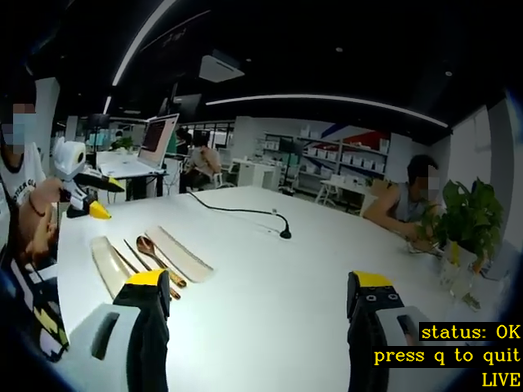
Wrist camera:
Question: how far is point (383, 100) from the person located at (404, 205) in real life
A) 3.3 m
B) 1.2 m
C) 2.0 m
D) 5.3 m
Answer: A)

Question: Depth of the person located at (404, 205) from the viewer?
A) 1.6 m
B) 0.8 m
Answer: B)

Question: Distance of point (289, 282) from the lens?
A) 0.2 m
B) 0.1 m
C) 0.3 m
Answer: C)

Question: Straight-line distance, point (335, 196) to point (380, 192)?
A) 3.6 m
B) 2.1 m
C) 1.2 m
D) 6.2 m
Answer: C)

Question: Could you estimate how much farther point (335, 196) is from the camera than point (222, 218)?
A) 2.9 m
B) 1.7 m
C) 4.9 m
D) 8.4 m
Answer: A)

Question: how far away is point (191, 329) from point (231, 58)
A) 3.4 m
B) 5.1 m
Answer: A)

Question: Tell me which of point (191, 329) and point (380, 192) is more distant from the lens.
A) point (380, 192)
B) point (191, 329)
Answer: A)

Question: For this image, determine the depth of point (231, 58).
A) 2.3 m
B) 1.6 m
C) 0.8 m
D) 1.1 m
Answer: A)

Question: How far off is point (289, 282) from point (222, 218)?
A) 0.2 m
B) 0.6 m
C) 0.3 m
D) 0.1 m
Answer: C)

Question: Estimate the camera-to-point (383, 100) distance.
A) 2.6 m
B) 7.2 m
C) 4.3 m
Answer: A)

